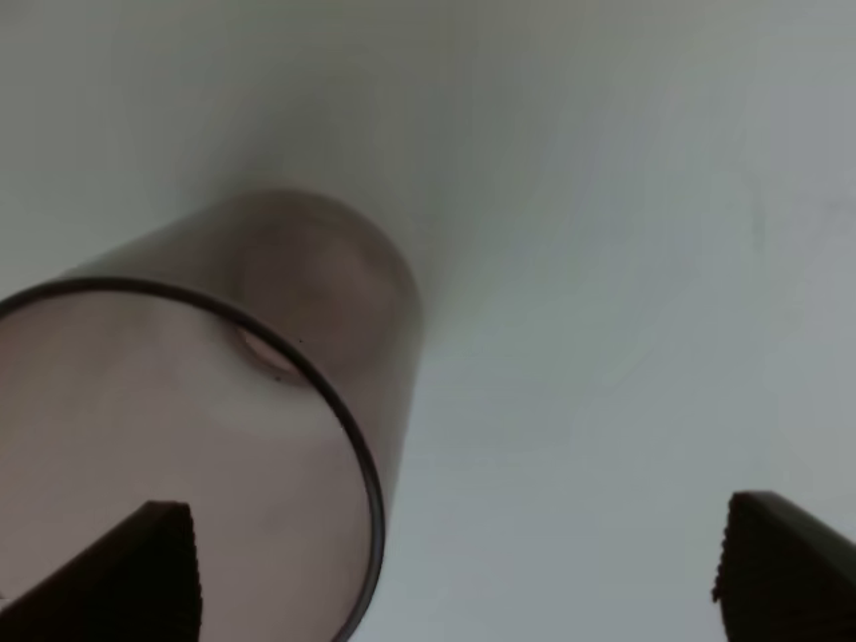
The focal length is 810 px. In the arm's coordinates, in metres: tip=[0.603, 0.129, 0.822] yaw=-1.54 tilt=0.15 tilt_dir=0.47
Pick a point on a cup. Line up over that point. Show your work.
Cup: pixel (314, 296)
Spot straight below the gripper: (465, 406)
Error right in the picture: about -0.031 m
Error up in the picture: about 0.023 m
Picture right, in the arm's axes = (cos(yaw), sin(yaw)) = (cos(-1.54), sin(-1.54)) = (0.031, -1.000)
Picture up, in the arm's axes = (-sin(yaw), cos(yaw)) = (1.000, 0.031)
Move = error right * picture right + error up * picture up = -0.031 * (0.031, -1.000) + 0.023 * (1.000, 0.031) = (0.022, 0.032) m
New position = tip + move = (0.603, 0.129) + (0.022, 0.032) = (0.625, 0.161) m
Length of the move = sqrt(0.022^2 + 0.032^2) = 0.039 m
Lined up already (within 0.02 m)? 0.039 >= 0.02, so no
